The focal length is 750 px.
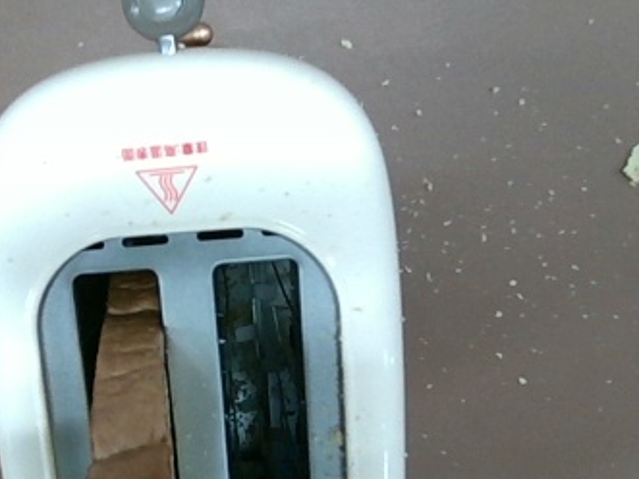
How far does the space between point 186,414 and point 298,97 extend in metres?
0.10

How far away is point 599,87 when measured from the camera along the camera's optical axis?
38.9 centimetres

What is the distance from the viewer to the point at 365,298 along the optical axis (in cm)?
22.4

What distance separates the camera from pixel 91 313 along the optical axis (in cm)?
22.9

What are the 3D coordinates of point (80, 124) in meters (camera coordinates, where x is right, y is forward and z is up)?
(-0.067, 0.203, 0.032)

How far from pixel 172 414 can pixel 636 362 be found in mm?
285

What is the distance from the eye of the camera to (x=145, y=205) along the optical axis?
0.21 m

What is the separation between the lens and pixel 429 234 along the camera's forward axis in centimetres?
39.1

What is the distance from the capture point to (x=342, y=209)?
0.22 meters

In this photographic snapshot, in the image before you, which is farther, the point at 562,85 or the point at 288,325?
the point at 562,85

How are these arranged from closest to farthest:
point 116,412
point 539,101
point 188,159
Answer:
point 116,412 → point 188,159 → point 539,101

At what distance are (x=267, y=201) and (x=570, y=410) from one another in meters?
0.27

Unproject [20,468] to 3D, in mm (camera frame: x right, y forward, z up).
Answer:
(-93, 220, -71)

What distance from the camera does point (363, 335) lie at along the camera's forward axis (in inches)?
8.88

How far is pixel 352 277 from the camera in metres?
0.22

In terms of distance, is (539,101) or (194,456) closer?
(194,456)

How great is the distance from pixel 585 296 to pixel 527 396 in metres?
0.06

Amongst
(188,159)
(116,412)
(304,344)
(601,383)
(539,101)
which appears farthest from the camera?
(601,383)

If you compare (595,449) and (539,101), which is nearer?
(539,101)

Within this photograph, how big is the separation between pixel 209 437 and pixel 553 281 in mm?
235

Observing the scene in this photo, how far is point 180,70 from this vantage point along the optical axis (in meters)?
0.21

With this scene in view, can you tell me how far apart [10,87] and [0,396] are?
0.616 feet

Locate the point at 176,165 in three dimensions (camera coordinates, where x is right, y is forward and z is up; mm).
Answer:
(-40, 207, 21)
